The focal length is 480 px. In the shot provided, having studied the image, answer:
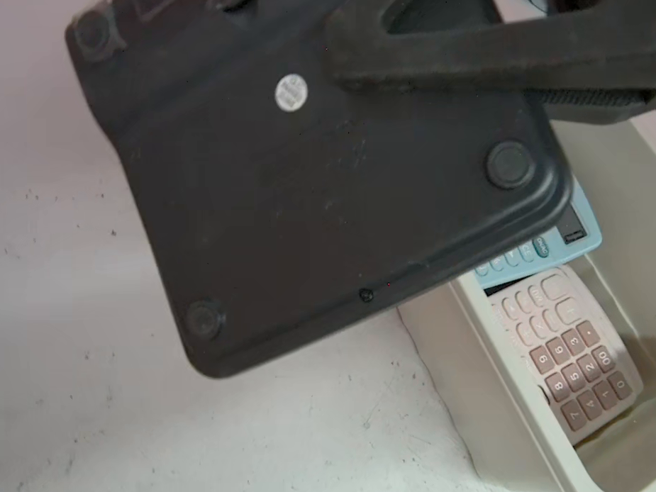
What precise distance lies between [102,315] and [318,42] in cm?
30.3

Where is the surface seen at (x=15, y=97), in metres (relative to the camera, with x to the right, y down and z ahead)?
(-0.264, -0.118, 0.437)

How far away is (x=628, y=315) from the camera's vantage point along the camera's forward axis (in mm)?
383

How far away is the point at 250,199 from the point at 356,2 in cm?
5.4

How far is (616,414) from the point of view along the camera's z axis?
33.9 cm

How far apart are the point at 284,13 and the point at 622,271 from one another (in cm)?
36.9

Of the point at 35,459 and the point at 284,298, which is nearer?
the point at 284,298

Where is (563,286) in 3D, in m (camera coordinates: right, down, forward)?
(0.198, 0.032, 0.380)

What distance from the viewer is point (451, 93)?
0.115 m

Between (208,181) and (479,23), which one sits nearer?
(479,23)

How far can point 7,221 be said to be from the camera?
0.385 m

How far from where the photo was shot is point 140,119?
0.484ft

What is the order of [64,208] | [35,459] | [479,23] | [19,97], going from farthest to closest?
[19,97]
[64,208]
[35,459]
[479,23]

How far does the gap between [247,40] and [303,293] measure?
0.066 m

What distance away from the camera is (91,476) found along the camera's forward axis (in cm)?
31.5

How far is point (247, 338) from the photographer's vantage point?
5.36 inches

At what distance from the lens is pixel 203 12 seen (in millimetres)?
135

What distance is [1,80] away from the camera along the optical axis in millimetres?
443

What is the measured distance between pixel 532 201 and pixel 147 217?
4.29 inches

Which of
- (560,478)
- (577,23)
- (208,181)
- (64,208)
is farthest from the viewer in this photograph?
(64,208)

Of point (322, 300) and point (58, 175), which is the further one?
point (58, 175)

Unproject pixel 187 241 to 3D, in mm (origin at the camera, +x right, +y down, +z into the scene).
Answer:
(-40, -1, 143)
